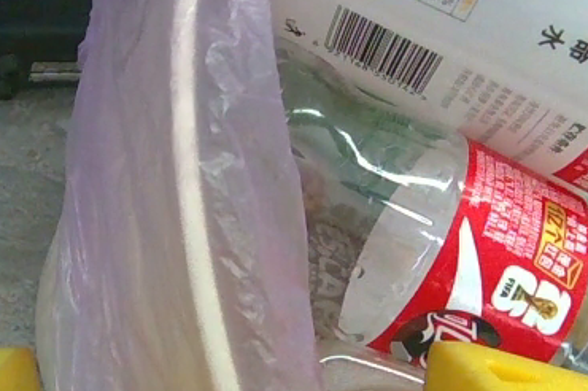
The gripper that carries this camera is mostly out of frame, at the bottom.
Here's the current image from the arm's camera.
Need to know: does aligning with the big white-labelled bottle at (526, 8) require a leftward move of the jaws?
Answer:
No.
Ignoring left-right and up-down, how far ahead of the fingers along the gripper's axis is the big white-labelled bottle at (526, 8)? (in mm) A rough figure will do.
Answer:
60 millimeters.
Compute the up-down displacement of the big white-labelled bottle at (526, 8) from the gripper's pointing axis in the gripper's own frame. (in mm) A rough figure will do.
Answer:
Up: 42 millimeters.
